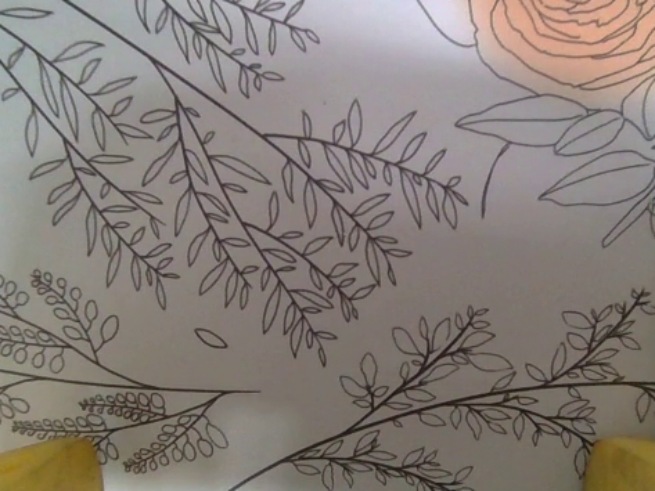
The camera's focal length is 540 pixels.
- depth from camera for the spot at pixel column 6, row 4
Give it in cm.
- Looks like 9 cm.
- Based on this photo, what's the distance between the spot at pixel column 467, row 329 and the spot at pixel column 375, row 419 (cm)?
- About 2 cm.
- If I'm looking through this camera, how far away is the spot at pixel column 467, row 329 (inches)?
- Looks like 3 in.
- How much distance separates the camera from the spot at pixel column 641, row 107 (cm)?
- Somewhere near 8 cm.
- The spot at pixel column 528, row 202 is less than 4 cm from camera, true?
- No
